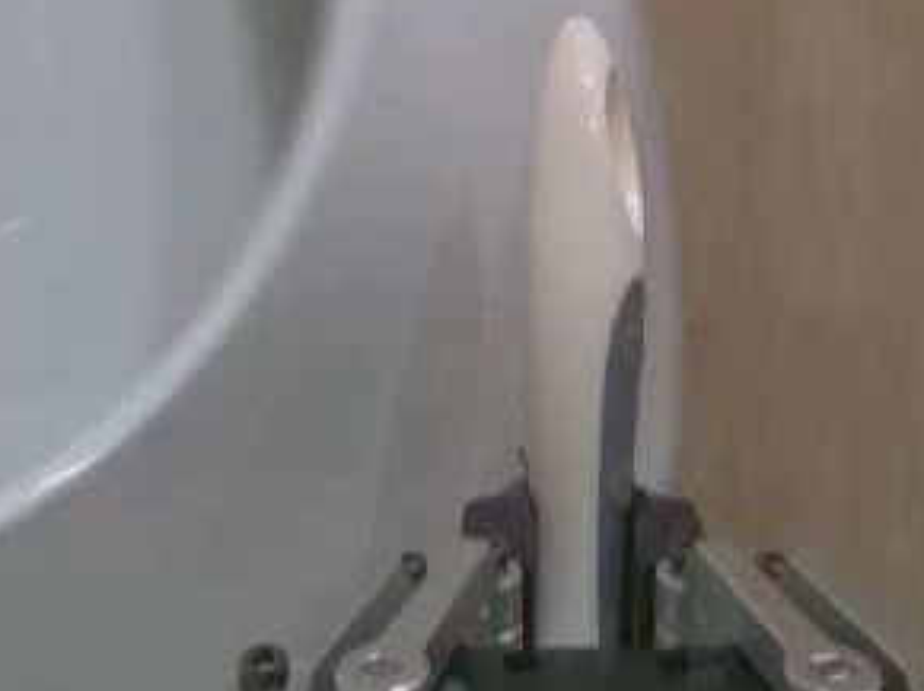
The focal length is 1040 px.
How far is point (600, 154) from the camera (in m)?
0.202
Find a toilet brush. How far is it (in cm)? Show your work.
Pixel: (581, 335)
Opposite edges: (530, 331), (641, 334)
Apparent span = √((641 − 530)² + (334 − 331)²) = 111 px
True span ≈ 2.0 cm
Depth = focal length × true span ÷ apparent span = 1040 × 2.0 ÷ 111 = 18.7 cm
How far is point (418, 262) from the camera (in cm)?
20.0
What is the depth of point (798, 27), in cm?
55.4
